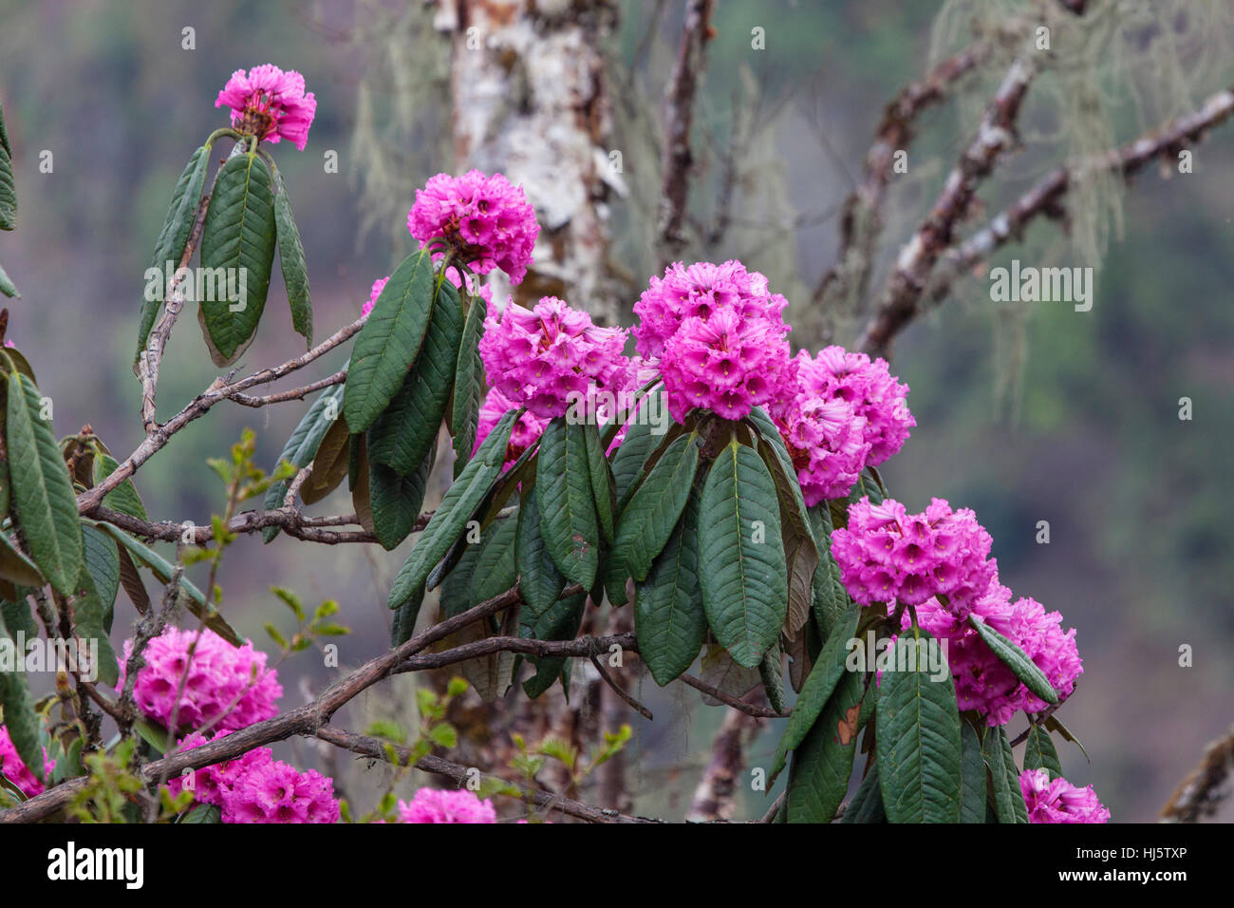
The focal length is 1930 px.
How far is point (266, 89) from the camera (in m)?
1.255
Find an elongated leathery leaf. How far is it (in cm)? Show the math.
Position in the image: (740, 556)
Edges: (736, 443), (748, 668)
Apparent span = sqrt((748 - 736)^2 + (668 - 443)^2) = 225 px
True span: about 12.8 cm
Distance from the camera = focal length * true span / apparent span = 1930 * 12.8 / 225 = 109.8 cm
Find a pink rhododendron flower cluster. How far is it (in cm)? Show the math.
Position in the image: (259, 788)
Edges: (171, 780), (338, 806)
Apparent span = sqrt((338 - 171)^2 + (806 - 780)^2) = 169 px
True span: about 10.4 cm
Distance from the camera = focal length * true span / apparent span = 1930 * 10.4 / 169 = 118.8 cm
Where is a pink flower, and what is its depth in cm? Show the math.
Position in the image: (913, 555)
Edges: (832, 545), (996, 565)
Apparent span = sqrt((996 - 832)^2 + (565 - 545)^2) = 165 px
True span: about 9.2 cm
Distance from the camera = focal length * true span / apparent span = 1930 * 9.2 / 165 = 107.6 cm
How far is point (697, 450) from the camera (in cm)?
115.5
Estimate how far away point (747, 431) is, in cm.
116.0
